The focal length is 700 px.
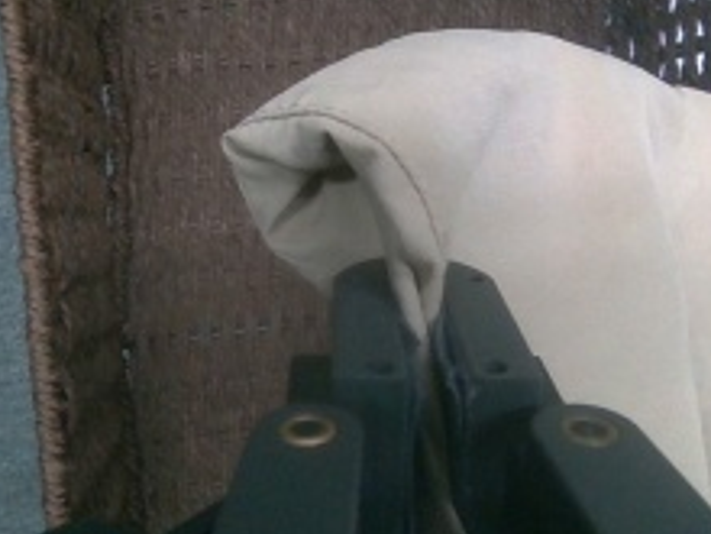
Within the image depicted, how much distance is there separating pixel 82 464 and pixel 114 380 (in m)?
0.070

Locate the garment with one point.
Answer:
(654, 241)

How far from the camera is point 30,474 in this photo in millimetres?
989

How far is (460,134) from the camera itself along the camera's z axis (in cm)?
13.5

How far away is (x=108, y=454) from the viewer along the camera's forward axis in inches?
11.13

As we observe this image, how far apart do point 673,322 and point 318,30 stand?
23.0 cm

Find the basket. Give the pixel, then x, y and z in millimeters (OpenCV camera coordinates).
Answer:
[56,211], at (-100, -18, 233)

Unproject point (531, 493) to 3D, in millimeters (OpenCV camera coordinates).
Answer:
(18, 23, 72)

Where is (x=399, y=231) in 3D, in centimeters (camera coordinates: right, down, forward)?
(0.6, -0.5, 10.0)

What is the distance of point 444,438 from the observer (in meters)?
0.088

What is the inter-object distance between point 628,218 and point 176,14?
24.3cm

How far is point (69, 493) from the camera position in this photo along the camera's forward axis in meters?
0.224

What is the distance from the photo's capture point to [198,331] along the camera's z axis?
0.335 meters

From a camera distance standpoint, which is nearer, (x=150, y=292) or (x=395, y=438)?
(x=395, y=438)

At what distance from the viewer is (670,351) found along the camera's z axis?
157mm

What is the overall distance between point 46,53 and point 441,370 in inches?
8.04

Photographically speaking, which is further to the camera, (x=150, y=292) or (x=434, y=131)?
(x=150, y=292)

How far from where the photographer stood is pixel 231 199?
1.091 feet

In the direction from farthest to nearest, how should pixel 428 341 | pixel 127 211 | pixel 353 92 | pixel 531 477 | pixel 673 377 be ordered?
pixel 127 211
pixel 673 377
pixel 353 92
pixel 428 341
pixel 531 477
